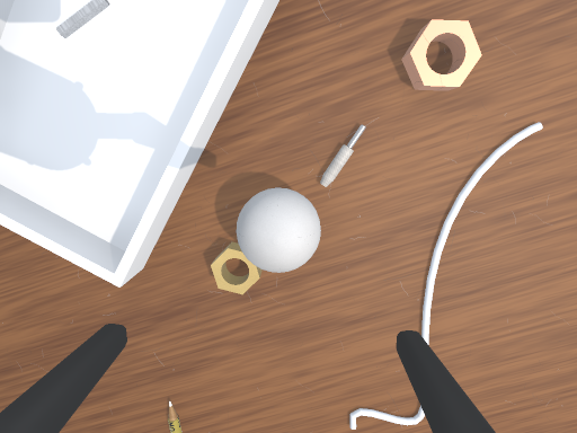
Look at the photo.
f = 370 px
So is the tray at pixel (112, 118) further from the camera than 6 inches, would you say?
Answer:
Yes
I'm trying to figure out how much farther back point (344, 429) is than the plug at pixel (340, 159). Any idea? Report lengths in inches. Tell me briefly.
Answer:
2.2 inches farther.
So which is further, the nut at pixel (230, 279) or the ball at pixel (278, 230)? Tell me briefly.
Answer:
Probably the nut.
